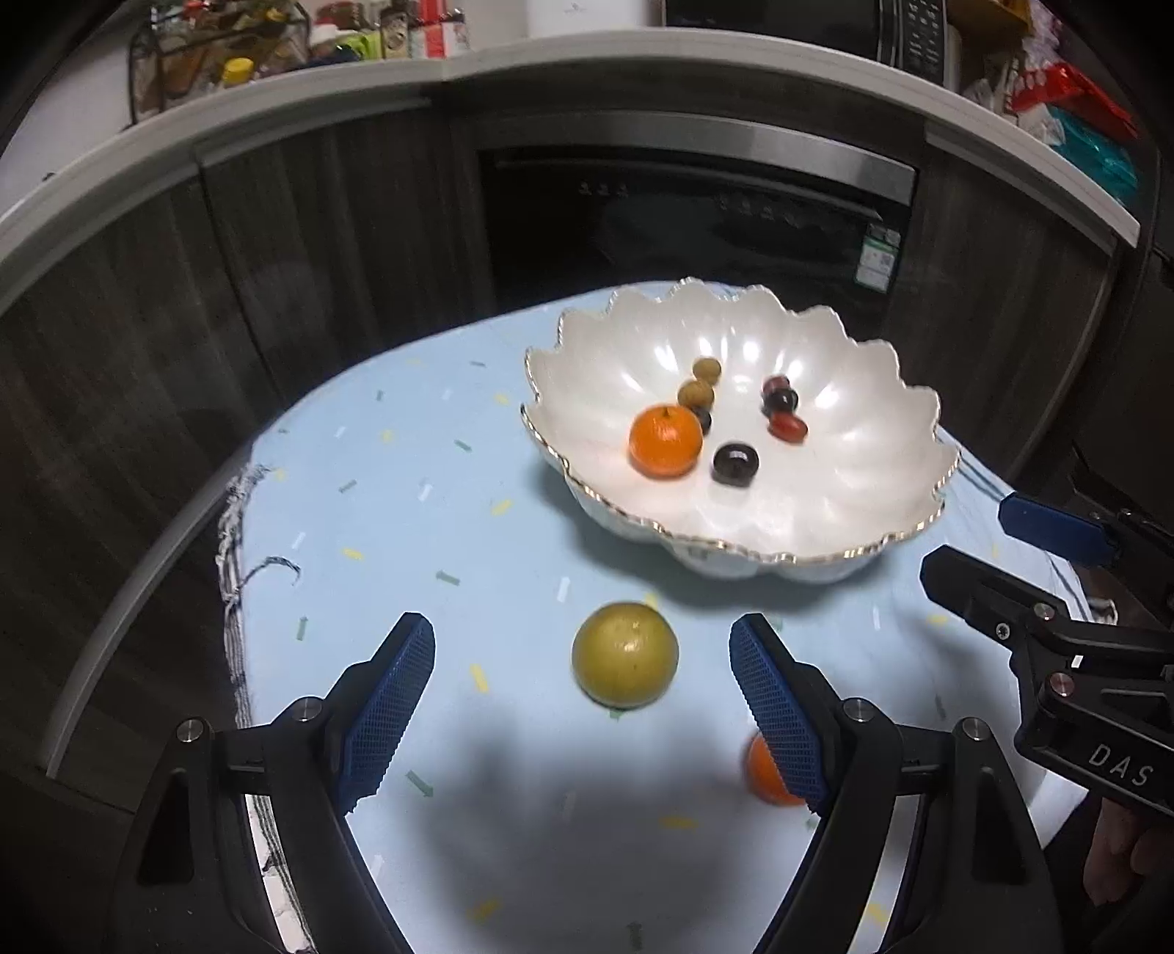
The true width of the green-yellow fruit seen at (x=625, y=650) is 46 millimetres.
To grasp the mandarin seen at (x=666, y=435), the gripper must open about 47 millimetres.
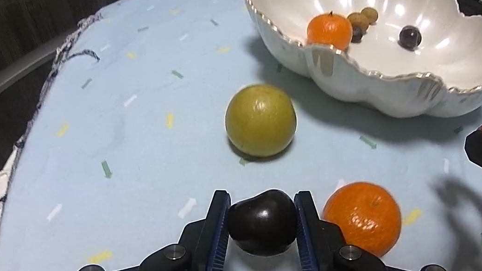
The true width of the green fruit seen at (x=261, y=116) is 46 millimetres.
